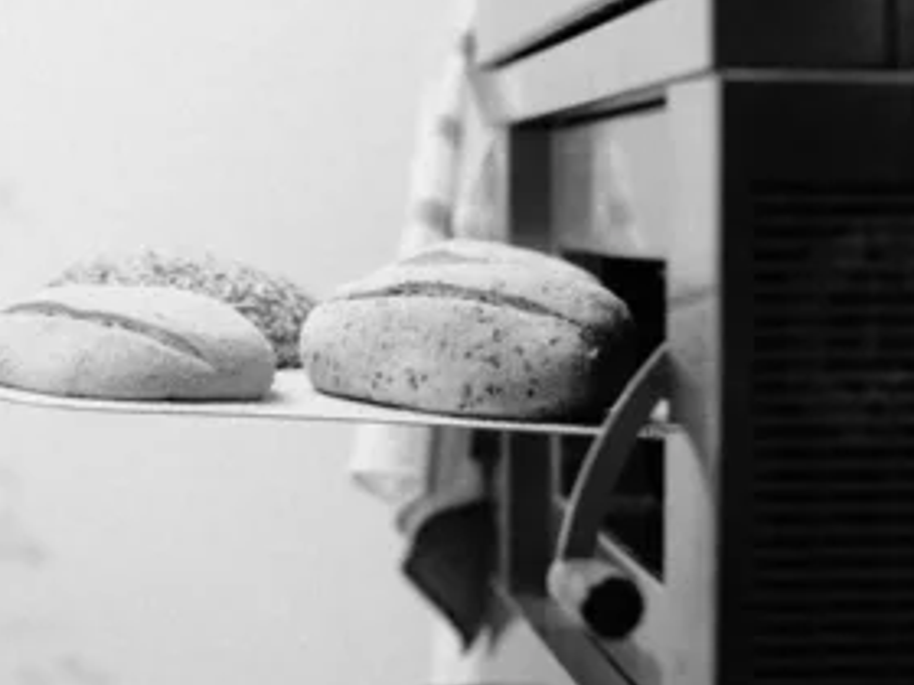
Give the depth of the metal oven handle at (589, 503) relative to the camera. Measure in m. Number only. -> 2.06
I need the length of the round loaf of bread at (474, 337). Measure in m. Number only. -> 0.24
